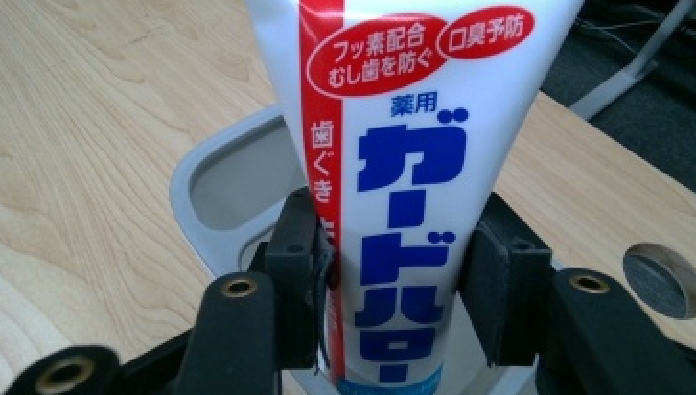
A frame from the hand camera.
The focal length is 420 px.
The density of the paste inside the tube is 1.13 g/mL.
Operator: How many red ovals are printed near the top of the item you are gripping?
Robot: Two
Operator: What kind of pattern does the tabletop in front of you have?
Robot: Wood grain
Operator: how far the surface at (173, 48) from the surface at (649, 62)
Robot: roughly 1556 millimeters
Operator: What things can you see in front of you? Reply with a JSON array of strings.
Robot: ["white tube with Japanese text", "black gripper jaws", "grey tray", "wooden table"]
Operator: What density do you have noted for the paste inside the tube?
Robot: 1.13 g/mL
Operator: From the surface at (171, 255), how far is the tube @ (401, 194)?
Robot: roughly 199 millimeters
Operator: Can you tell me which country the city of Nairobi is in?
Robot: Kenya
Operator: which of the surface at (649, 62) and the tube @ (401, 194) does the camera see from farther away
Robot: the surface at (649, 62)
